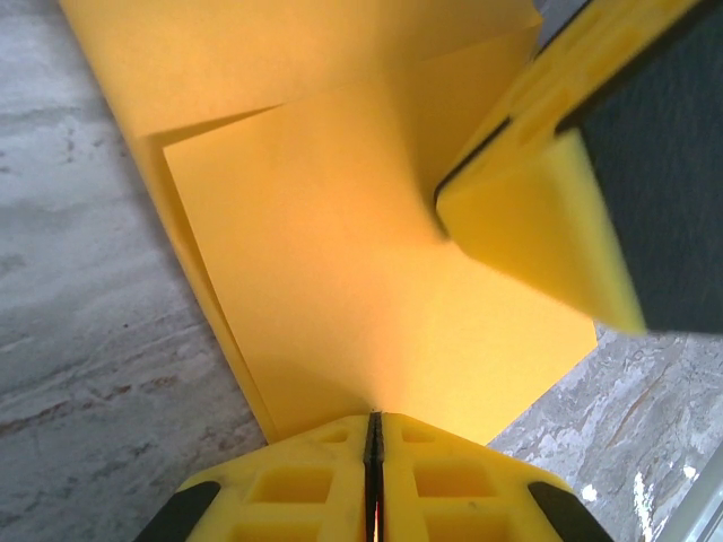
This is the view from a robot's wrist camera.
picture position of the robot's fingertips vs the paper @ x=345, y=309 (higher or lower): lower
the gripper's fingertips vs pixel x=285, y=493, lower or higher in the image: higher
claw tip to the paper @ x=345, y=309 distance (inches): 1.1
